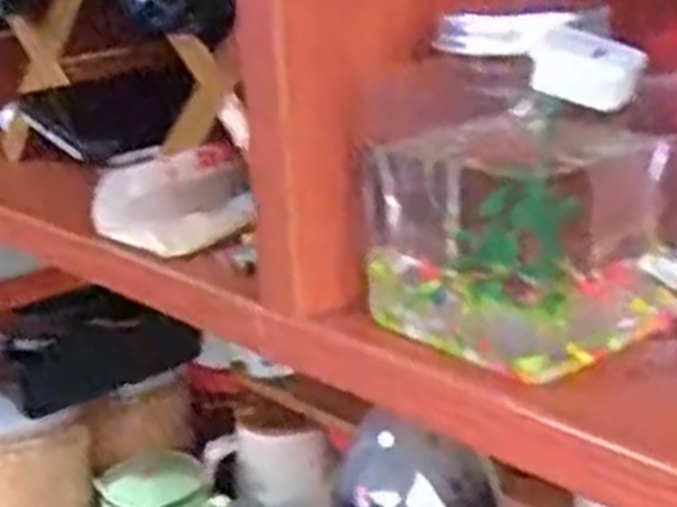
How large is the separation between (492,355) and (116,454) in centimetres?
60.9

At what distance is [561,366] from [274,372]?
0.579 meters

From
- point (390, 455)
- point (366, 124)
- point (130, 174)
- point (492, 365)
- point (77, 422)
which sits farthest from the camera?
point (77, 422)

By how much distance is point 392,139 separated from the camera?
1.229ft

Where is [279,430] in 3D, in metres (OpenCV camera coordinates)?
(-0.049, 0.145, 0.896)

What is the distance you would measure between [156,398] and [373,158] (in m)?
0.553

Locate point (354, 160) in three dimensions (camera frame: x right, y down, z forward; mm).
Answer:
(5, -32, 377)

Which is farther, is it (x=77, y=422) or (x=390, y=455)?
(x=77, y=422)

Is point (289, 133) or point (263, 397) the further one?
point (263, 397)

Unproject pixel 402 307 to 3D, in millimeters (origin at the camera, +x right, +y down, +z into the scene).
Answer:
(22, 19, 376)

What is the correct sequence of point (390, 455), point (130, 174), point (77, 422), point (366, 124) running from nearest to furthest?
1. point (366, 124)
2. point (130, 174)
3. point (390, 455)
4. point (77, 422)

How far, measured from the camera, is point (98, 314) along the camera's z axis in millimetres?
858

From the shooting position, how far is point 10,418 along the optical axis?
2.721ft

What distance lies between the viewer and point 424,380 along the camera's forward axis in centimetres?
36.0

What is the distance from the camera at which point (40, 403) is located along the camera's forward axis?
837 mm

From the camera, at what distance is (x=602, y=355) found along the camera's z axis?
0.340 meters

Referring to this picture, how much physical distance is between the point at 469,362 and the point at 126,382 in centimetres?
56.7

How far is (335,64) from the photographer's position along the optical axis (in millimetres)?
363

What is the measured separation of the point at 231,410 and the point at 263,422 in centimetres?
3.0

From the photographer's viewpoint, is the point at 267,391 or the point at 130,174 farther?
the point at 267,391

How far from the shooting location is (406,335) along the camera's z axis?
0.362 metres

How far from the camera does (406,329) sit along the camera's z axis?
1.189 feet

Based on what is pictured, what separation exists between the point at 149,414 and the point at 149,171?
0.448 meters
